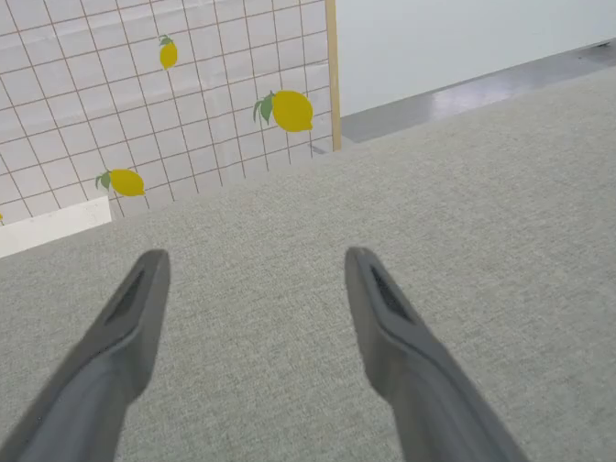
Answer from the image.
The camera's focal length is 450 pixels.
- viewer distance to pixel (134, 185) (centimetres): 76.9
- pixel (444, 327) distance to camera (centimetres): 19.4
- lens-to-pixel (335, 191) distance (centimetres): 29.9
